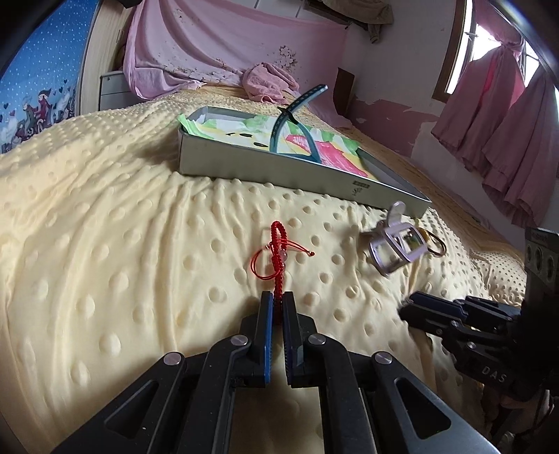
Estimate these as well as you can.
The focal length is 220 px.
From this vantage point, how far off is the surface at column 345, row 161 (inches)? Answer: 15.3
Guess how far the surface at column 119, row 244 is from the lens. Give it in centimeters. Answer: 9.4
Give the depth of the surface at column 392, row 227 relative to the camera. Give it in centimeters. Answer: 16.2
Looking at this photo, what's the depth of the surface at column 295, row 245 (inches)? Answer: 5.9
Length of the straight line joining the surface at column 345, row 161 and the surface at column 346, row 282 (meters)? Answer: 0.323
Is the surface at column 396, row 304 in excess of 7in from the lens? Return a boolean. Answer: false
